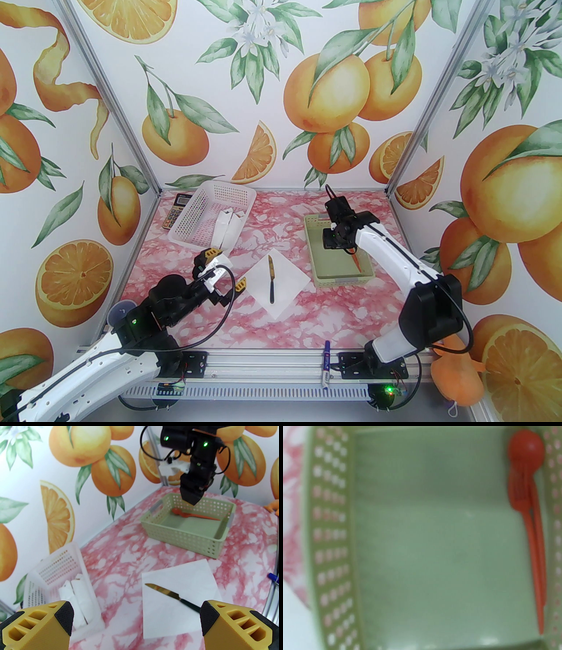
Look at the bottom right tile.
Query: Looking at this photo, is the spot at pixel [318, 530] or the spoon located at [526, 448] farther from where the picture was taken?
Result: the spoon located at [526, 448]
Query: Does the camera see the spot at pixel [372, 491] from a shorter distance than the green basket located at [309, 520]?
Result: nope
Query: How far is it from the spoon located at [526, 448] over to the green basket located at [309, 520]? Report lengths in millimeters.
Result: approx. 192 mm
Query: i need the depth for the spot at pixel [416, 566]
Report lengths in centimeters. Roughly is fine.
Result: approx. 22 cm
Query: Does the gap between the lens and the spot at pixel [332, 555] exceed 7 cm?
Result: yep
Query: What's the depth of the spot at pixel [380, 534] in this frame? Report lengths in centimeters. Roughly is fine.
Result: approx. 22 cm
